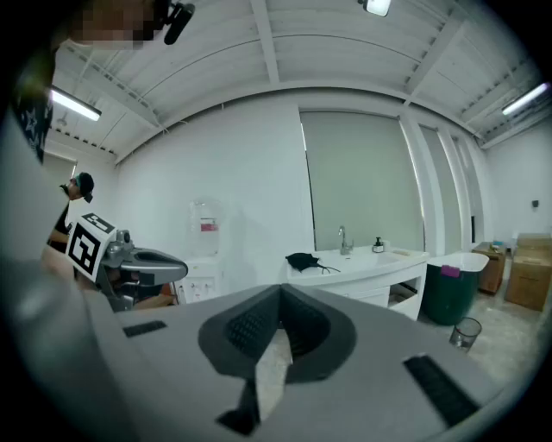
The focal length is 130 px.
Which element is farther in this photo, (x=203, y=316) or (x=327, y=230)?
(x=327, y=230)

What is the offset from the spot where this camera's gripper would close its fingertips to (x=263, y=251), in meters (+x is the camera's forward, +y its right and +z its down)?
(1.079, -0.146, 0.238)

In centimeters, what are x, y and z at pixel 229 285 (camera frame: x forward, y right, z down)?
(118.8, -50.7, 65.7)

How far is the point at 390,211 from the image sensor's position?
123.6 centimetres

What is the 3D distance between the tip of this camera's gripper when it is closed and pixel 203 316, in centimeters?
6.3

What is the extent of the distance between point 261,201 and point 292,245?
505 mm

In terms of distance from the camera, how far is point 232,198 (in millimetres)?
1253

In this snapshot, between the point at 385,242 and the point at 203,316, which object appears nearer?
the point at 203,316

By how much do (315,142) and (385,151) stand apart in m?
0.938

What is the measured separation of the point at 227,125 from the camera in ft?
4.373

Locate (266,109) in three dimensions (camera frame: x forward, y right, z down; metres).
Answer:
(1.299, -0.159, -1.361)

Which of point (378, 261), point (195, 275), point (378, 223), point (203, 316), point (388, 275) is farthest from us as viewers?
point (378, 223)

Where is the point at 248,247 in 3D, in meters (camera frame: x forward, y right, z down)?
(1.200, -0.295, 0.256)

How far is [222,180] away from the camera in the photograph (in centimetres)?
128.0

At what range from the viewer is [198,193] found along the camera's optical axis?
1299 millimetres

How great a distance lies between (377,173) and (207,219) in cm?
182.6

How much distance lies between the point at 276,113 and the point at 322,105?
651mm

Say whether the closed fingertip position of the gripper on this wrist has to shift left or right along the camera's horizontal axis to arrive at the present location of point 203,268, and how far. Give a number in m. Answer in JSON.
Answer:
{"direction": "left", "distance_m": 0.548}

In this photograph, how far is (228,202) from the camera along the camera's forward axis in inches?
49.34

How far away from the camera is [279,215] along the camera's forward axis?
3.922ft

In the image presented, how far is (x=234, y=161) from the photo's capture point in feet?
4.207

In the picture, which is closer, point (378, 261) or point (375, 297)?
point (375, 297)

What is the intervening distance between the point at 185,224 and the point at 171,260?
1457 millimetres

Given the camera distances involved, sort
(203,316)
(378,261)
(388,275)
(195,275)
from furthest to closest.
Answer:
(378,261), (195,275), (388,275), (203,316)

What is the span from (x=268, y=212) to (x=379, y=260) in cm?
107.8

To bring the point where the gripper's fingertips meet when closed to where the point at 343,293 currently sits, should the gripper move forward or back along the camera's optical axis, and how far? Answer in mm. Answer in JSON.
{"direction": "forward", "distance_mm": 536}

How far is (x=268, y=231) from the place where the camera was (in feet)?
3.917
